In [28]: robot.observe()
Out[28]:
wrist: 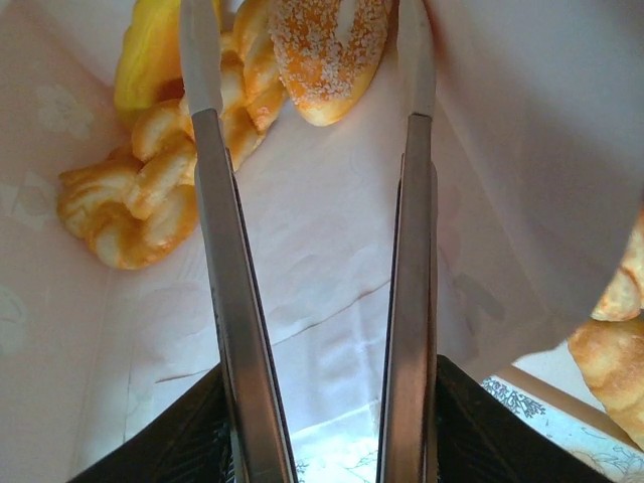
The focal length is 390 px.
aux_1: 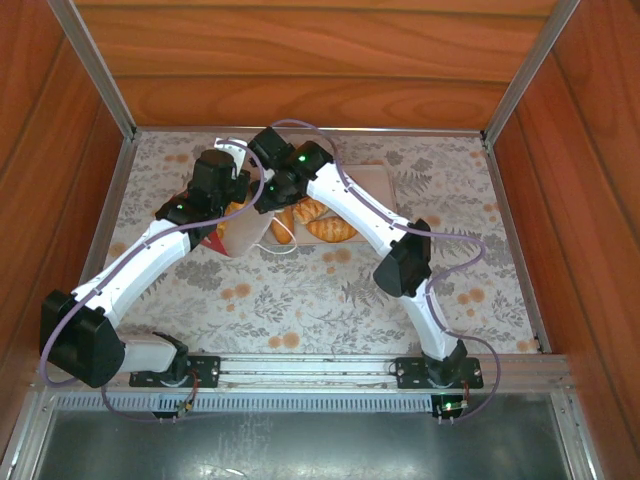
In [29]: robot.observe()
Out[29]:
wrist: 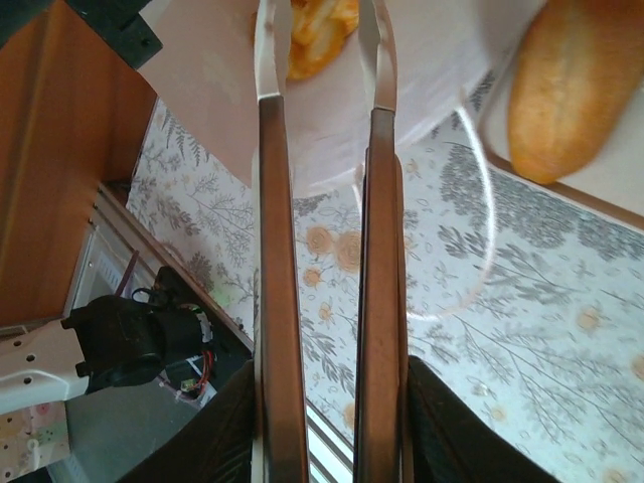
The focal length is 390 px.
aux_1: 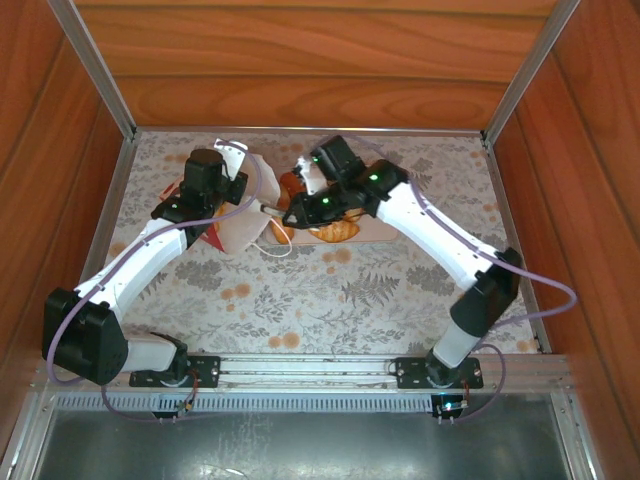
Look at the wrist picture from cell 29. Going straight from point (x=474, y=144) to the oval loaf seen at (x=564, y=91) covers 3 in.
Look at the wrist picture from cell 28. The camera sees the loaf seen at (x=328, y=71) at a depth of 8 in.
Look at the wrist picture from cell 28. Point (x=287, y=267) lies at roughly 11 in from the camera.
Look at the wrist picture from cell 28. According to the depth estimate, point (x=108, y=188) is 12 in from the camera.
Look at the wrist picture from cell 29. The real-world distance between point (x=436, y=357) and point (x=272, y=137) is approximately 11 in.
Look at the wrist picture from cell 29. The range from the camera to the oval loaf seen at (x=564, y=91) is 9 in.
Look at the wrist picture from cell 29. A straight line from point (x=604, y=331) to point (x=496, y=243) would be 4 in long.
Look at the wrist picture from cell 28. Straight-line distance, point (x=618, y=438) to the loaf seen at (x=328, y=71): 11 in.
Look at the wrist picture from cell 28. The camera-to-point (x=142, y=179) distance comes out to 11 in.
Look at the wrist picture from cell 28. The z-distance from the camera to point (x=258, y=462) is 3 in.
